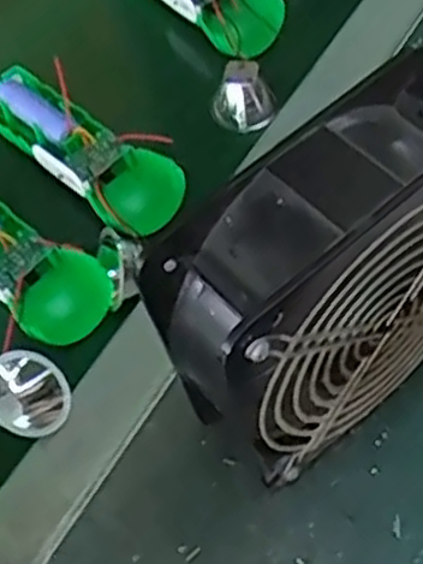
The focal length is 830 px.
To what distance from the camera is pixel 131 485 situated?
398 mm

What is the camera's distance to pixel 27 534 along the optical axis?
1.280 feet

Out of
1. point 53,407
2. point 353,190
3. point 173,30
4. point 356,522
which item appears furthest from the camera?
point 173,30

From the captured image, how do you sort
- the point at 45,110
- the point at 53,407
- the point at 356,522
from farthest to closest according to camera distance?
the point at 45,110 > the point at 53,407 > the point at 356,522

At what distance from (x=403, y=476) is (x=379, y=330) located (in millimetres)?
85

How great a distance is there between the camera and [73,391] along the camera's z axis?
0.43 m

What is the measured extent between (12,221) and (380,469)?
0.779 feet

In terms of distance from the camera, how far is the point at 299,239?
28.4 centimetres

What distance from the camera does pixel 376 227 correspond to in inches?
11.11

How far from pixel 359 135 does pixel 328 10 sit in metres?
0.26

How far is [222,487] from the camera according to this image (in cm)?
38.6

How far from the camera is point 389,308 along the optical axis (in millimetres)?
326

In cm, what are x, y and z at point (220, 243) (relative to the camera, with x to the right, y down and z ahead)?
(0.3, -1.3, 29.6)

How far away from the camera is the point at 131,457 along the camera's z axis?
0.40 meters

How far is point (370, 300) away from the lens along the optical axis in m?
0.31

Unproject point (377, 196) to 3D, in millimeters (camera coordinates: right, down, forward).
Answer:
(56, -29, 278)

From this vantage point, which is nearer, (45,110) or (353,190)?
(353,190)

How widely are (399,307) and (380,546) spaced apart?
4.47 inches

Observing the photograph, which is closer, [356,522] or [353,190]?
[353,190]

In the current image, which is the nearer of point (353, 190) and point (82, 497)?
point (353, 190)

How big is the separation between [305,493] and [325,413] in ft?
0.17

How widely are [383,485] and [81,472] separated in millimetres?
147

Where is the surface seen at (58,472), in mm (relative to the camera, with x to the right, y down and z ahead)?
(-74, 93, 407)
